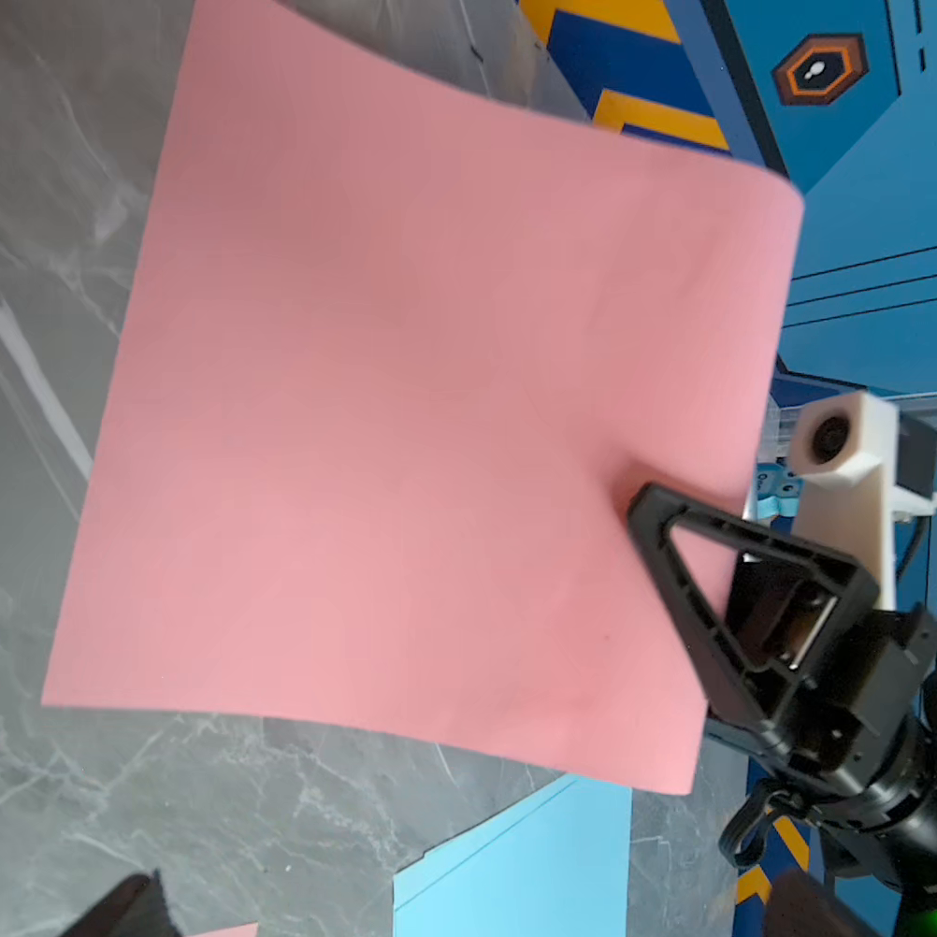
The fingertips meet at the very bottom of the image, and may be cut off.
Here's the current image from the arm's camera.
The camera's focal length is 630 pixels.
The TCP, moving up or down in the tool frame to center on the pink paper at [456, 306], needs to go 6.0 cm up.
The separation between the fingertips and the sheet at [512, 901] measures 27.0 cm.
Projected onto the approach axis, the distance from the fingertips to the pink paper at [456, 306] comes to 17.0 cm.
Relative to the jaws, the side-to-side position of the pink paper at [456, 306] is 0.5 cm to the left.
